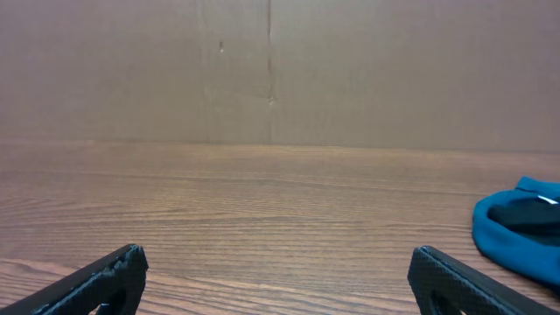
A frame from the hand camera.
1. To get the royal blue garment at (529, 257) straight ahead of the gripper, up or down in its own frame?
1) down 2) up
1
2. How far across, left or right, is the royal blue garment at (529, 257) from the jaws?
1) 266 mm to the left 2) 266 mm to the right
2
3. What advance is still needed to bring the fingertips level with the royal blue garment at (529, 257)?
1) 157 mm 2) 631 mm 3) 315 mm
1
